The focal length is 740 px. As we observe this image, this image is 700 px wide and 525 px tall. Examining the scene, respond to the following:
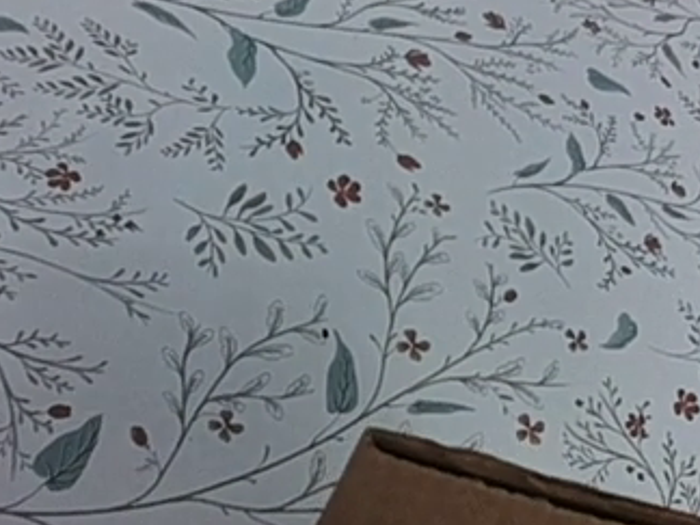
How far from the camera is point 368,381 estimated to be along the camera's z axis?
0.973 feet

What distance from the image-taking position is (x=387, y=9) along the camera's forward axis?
1.350 feet

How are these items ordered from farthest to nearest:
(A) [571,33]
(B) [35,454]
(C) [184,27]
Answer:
1. (A) [571,33]
2. (C) [184,27]
3. (B) [35,454]

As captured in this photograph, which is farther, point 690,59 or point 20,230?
point 690,59

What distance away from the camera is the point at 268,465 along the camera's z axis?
0.268 metres

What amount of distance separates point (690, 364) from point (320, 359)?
0.193 meters

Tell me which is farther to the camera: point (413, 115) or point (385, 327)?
point (413, 115)

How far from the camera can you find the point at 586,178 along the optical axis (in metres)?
0.389

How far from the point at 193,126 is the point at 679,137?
0.301 metres

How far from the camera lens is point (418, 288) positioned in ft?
1.064

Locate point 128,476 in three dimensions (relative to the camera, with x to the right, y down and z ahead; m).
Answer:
(-0.081, 0.077, 0.252)

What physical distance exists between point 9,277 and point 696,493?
0.318 metres

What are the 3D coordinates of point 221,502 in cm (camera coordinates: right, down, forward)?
(-4.8, 8.7, 25.7)

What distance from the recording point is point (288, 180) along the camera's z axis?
0.333 metres

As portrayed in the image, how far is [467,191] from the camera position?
360 millimetres

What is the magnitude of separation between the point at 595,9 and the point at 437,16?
13.6 cm

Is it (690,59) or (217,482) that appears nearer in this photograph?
(217,482)

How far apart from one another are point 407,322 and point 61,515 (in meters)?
0.161

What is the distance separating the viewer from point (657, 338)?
1.144 feet

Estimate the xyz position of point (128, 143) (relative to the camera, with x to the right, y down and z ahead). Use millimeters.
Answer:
(-100, -52, 319)

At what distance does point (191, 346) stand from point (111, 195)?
7.6 centimetres

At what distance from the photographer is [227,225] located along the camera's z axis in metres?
0.313

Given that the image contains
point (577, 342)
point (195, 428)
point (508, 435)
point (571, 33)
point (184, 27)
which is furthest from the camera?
point (571, 33)
